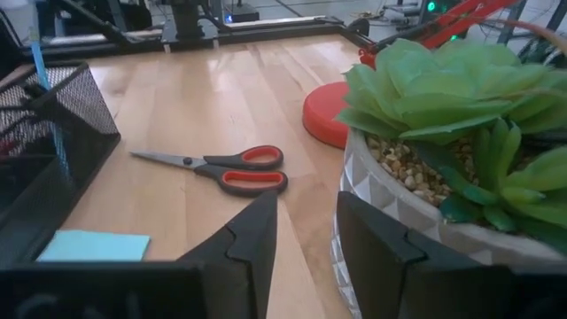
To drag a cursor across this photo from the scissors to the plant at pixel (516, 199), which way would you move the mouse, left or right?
right
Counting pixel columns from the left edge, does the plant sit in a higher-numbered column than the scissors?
yes
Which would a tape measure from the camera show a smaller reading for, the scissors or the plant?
the plant
